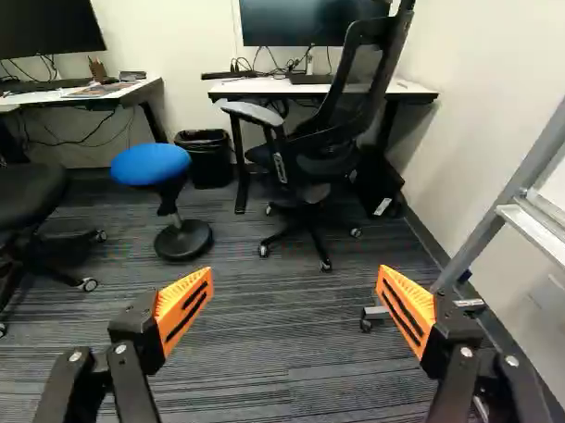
[request] How far into the scene is the spot at pixel [411, 83], counting from the camera?
[reply] 139cm
[request] Which one's nearer, the spot at pixel [225, 97] or the spot at pixel [242, 250]?
[reply] the spot at pixel [225, 97]
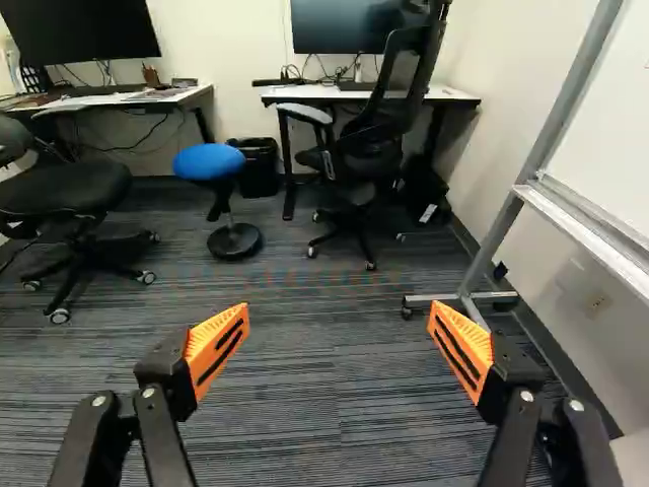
[request] How far into the scene is the spot at pixel [152, 98], counting from the camera?
[reply] 127cm
[request] Which one's nearer, the spot at pixel [291, 209] or the spot at pixel [209, 434]?
[reply] the spot at pixel [209, 434]
